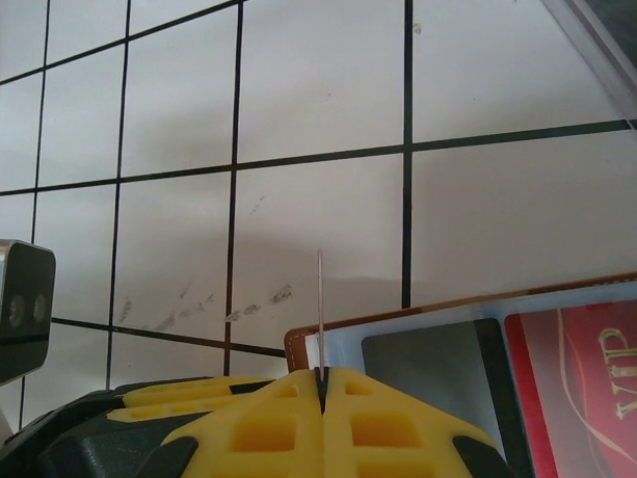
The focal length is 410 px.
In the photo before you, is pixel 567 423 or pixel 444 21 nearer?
pixel 567 423

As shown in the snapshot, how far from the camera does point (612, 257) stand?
0.492 feet

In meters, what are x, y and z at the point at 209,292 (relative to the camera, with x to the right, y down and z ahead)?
(-0.063, 0.031, 0.236)

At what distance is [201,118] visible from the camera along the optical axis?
0.248m

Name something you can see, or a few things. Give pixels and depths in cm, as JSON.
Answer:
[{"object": "red VIP card", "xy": [595, 375], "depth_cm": 14.1}]

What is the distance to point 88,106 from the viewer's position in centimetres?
30.1

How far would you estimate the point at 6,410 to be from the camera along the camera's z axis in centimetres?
32.4

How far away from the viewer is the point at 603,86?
0.155m

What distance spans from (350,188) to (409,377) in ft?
0.296

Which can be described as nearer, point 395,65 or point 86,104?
point 395,65

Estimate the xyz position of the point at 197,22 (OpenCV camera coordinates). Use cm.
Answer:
(-7.6, -13.6, 25.6)

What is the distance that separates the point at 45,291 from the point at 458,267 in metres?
0.164

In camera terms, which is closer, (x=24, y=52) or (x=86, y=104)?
(x=86, y=104)

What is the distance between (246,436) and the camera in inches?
2.79

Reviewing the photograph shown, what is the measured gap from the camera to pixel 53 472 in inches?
4.32

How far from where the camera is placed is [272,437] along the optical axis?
0.072m

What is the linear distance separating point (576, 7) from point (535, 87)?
0.030m
